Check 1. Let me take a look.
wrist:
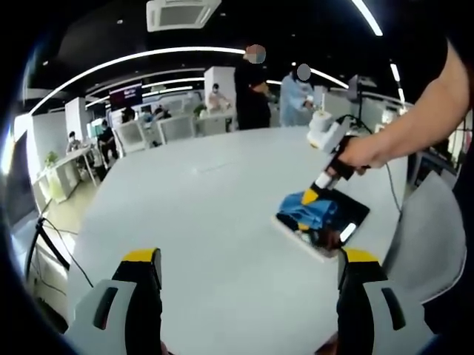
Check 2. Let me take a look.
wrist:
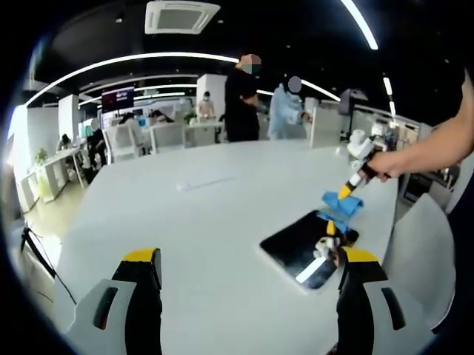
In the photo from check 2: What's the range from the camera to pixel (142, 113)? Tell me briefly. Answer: 483.9 centimetres.
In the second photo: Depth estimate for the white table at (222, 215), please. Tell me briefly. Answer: Somewhere near 41.4 centimetres.
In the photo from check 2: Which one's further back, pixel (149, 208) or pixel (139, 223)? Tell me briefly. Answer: Pixel (149, 208) sits farther back.
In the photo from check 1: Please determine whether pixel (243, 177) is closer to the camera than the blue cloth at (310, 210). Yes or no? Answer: no
